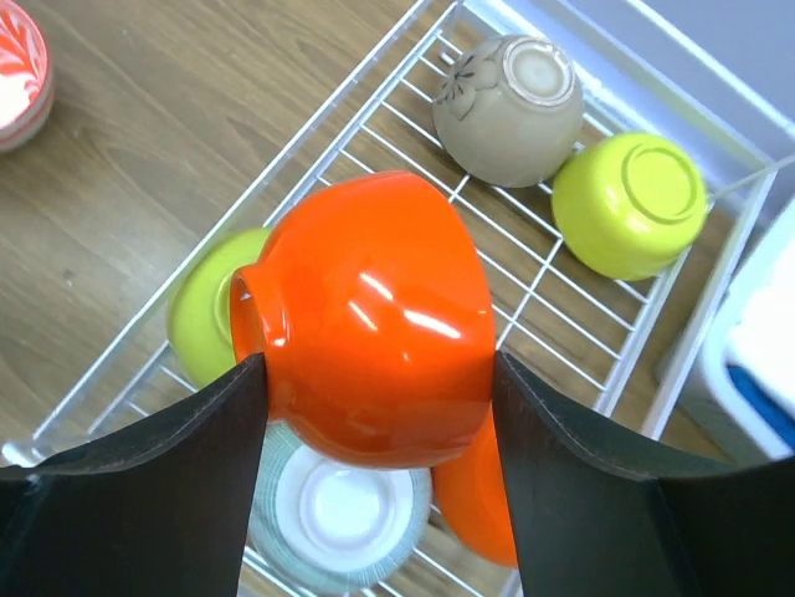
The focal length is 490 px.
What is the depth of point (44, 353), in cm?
31.8
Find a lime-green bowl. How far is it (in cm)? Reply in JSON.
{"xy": [630, 195], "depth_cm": 32.6}
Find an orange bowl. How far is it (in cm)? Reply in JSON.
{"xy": [363, 301], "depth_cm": 12.8}
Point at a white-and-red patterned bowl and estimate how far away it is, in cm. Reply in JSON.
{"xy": [26, 67], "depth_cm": 33.4}
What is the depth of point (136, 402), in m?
0.323
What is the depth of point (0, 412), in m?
0.306
